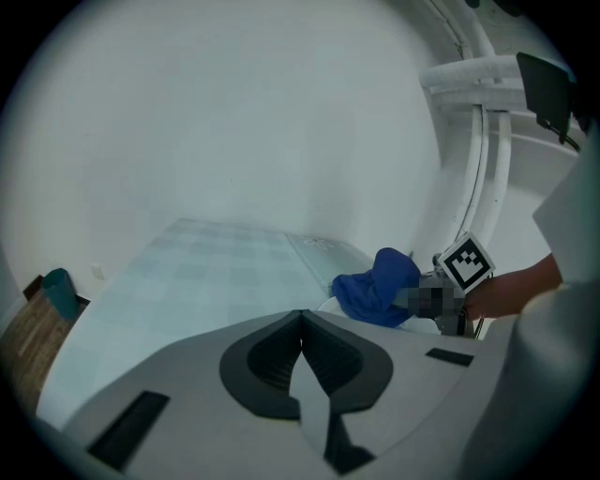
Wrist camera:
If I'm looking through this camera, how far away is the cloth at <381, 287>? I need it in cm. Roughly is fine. 22 centimetres
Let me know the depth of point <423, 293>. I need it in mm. 172 millimetres
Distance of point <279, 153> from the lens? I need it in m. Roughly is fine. 0.47 metres
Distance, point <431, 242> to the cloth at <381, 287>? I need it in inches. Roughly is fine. 56 inches
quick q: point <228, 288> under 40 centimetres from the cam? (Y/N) Y
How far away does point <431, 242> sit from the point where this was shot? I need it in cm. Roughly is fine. 108 centimetres
